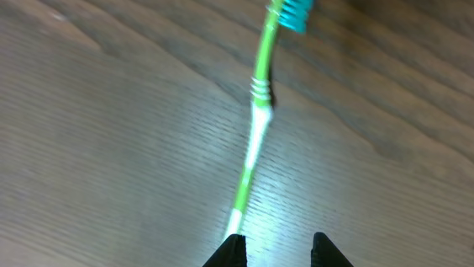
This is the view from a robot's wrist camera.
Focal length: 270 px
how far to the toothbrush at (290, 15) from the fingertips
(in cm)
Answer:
Approx. 9.9 centimetres.
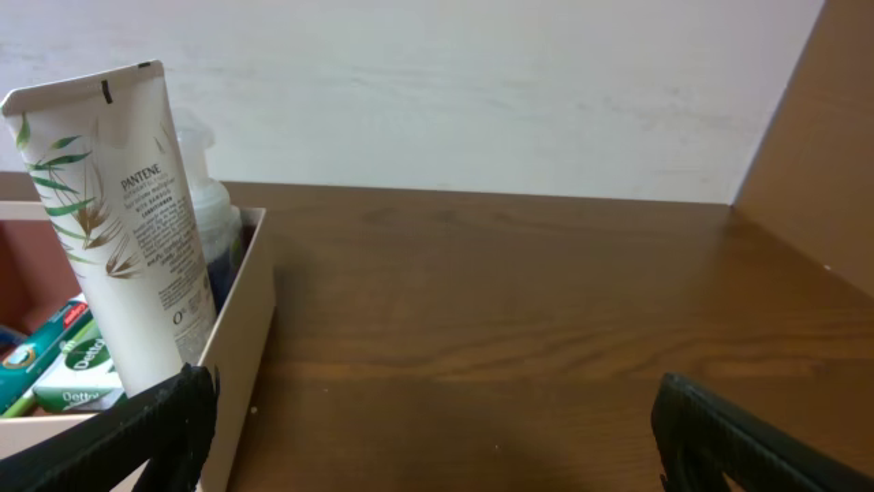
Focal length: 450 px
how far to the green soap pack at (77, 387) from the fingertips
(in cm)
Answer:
Approx. 27.2 centimetres.
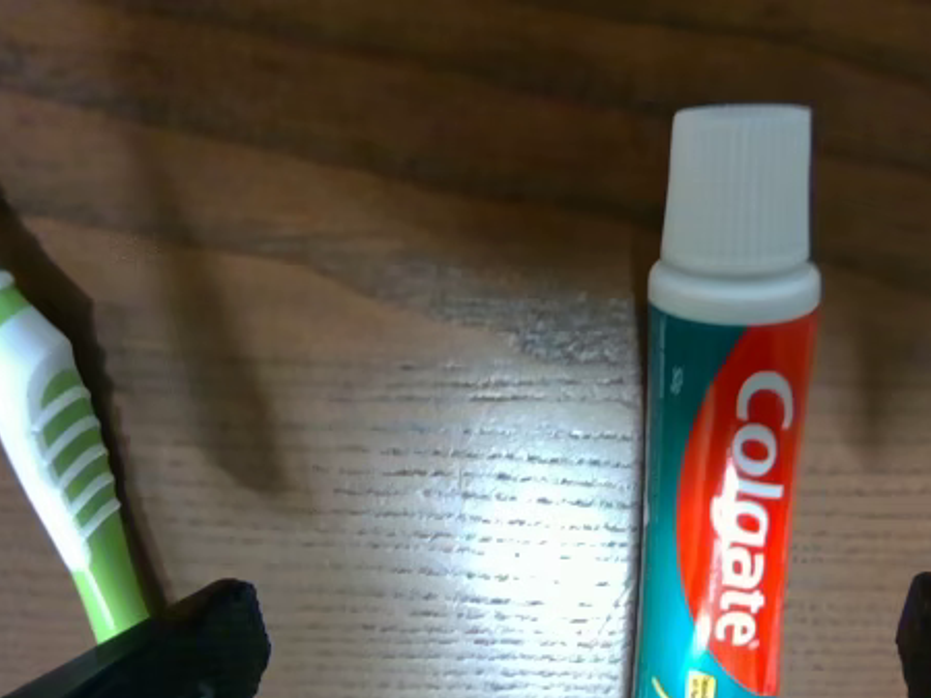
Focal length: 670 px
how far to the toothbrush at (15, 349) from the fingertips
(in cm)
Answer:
Approx. 8.1 centimetres.
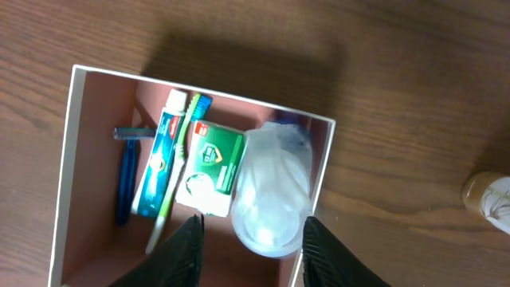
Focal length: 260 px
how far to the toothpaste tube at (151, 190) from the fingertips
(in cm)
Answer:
Approx. 20.7 centimetres.
